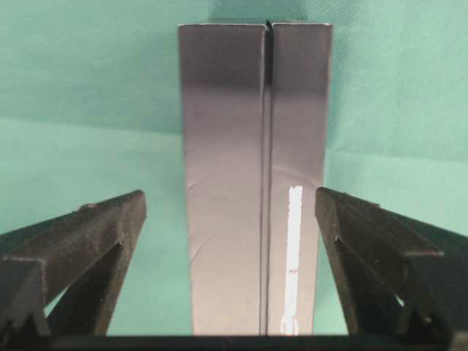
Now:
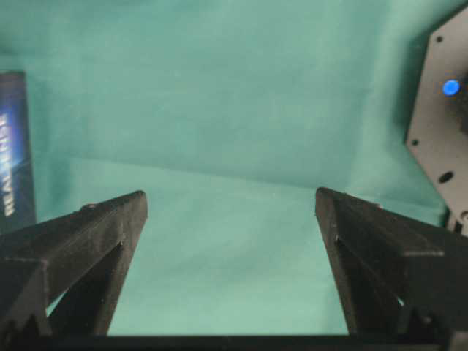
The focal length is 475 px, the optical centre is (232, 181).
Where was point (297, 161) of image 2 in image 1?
out of view
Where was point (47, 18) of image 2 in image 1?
out of view
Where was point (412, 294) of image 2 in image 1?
on the gripper
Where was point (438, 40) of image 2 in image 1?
out of view
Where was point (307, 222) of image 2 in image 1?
out of view
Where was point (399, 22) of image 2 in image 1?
out of view
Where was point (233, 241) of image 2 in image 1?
out of view
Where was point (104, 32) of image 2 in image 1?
out of view
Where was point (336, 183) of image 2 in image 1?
out of view
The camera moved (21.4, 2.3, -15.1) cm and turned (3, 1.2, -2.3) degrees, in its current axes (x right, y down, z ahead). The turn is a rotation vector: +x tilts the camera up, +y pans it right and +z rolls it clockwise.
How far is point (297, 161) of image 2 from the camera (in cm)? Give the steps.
Match in image 1: out of view, so can't triangulate
Depth: about 40.9 cm
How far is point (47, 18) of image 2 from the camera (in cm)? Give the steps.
Match in image 1: out of view, so can't triangulate
Depth: about 38.9 cm
